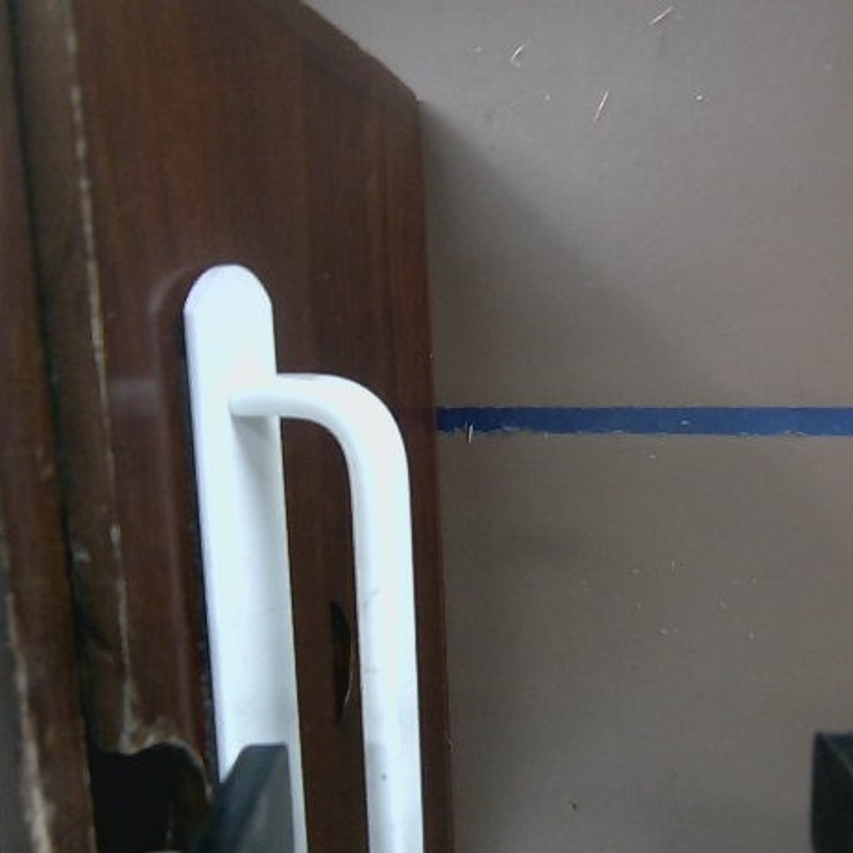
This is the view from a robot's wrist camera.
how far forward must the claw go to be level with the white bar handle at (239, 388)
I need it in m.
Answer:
About 0.008 m.
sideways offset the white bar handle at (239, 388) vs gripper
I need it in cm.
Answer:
Left: 5.8 cm.
